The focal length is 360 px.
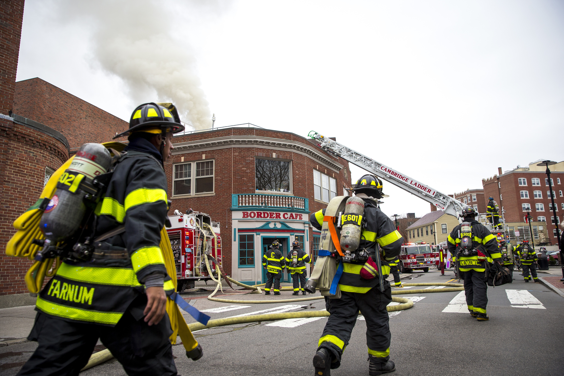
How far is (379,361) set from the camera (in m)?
3.25

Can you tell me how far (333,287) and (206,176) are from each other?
16262 mm

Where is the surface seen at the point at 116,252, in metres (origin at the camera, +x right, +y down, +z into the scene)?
(-0.87, 0.34, 1.90)

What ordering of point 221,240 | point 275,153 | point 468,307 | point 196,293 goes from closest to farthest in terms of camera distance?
1. point 468,307
2. point 196,293
3. point 221,240
4. point 275,153

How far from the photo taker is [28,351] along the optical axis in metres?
4.21

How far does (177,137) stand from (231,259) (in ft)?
24.3

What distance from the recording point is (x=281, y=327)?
5531 millimetres

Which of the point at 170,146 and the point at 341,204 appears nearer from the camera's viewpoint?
the point at 170,146

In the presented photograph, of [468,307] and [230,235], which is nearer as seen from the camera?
[468,307]

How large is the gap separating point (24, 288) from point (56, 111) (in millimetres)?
19628

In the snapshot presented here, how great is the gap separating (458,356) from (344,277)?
1.64m

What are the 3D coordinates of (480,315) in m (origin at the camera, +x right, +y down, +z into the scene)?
(3.17, 2.03, 5.72)

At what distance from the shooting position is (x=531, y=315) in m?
6.06

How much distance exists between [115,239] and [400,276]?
23662 millimetres

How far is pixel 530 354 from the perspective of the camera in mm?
3762

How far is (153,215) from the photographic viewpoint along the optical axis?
1.90 meters

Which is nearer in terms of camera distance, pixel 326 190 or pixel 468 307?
pixel 468 307

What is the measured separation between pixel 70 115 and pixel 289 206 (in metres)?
17.6

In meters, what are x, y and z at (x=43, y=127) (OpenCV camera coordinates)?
(-6.41, -1.63, 9.62)

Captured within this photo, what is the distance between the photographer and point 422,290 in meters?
9.66

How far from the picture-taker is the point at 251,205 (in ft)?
58.4

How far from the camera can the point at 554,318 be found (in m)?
5.74

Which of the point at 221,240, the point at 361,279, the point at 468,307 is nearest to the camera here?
the point at 361,279
